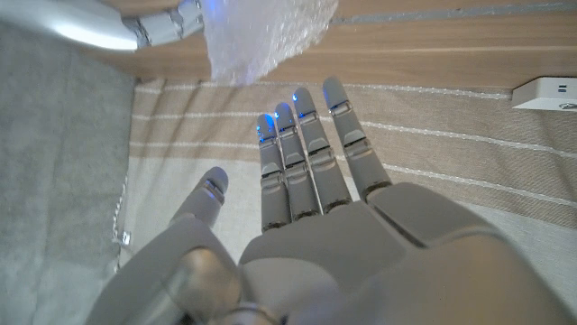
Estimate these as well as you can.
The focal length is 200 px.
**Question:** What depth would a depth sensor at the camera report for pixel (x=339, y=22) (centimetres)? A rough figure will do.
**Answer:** Roughly 38 centimeters.

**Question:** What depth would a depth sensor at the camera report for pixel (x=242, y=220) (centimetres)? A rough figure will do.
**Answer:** Roughly 75 centimeters.

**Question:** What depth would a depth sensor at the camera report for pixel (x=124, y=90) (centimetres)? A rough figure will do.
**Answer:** Roughly 87 centimeters.

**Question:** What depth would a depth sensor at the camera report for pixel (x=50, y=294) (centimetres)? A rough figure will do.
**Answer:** Roughly 74 centimeters.

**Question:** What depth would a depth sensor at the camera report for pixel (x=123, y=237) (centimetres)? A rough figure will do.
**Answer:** Roughly 93 centimeters.

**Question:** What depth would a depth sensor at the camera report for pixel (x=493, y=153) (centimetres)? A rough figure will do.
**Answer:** Roughly 54 centimeters.

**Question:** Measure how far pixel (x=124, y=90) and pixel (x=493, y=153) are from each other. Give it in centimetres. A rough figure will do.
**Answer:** About 133 centimeters.

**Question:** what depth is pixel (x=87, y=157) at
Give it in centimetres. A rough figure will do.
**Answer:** Close to 78 centimeters.

